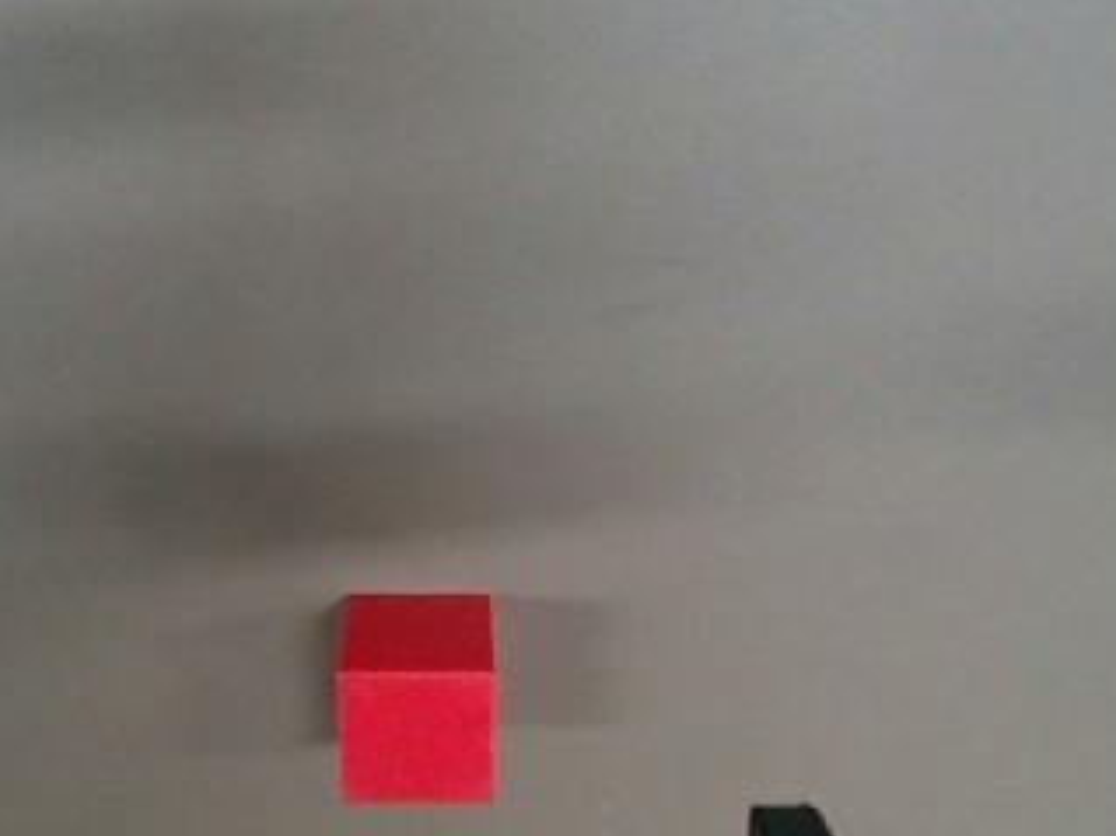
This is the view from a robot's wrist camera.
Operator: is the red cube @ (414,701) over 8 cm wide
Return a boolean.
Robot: False
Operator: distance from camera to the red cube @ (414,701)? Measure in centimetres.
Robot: 29.8
